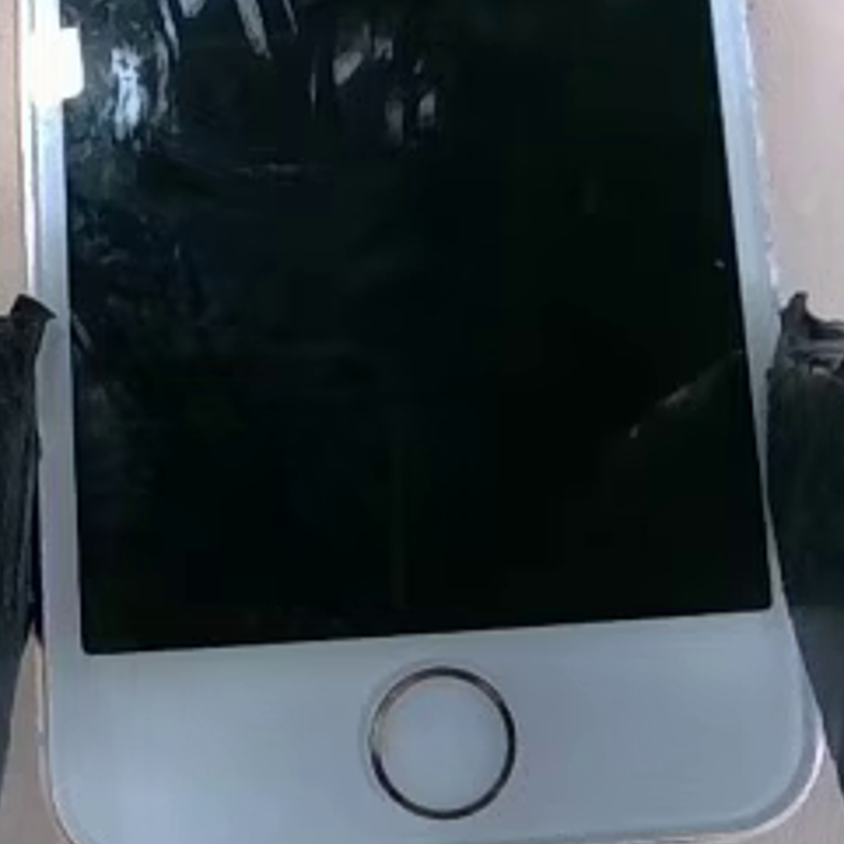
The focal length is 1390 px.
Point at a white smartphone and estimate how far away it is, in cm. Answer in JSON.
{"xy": [386, 99], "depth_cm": 10.2}
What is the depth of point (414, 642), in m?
0.095
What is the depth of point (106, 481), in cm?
9.7
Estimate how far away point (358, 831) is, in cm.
9.4
